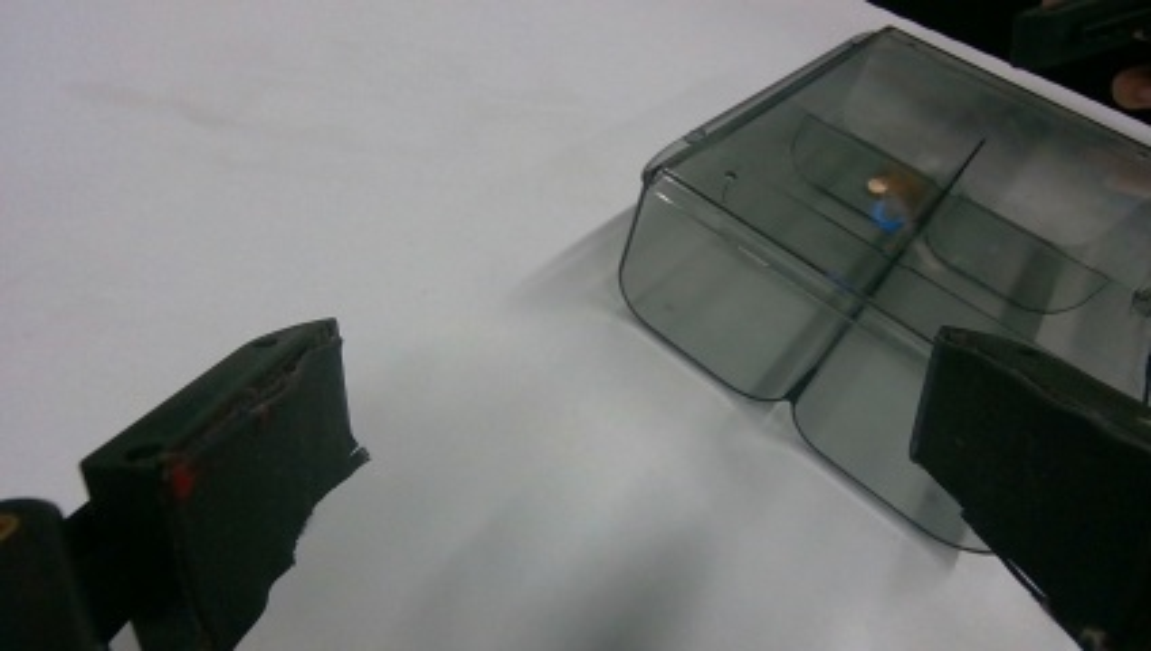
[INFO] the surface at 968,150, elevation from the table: 2.0 centimeters
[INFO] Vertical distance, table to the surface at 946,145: 1.7 centimeters
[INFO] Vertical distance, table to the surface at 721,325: 1.9 centimeters
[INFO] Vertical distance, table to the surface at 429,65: 0.0 centimeters
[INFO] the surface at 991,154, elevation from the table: 2.2 centimeters
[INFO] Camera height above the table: 13.2 centimeters
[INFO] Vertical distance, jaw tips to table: 4.4 centimeters
